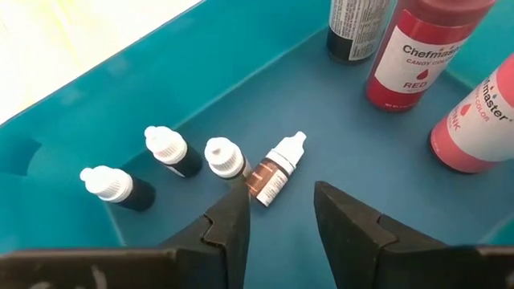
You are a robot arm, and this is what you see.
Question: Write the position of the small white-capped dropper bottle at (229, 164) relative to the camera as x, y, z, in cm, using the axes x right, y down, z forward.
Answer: (-1.4, 0.9, 12.7)

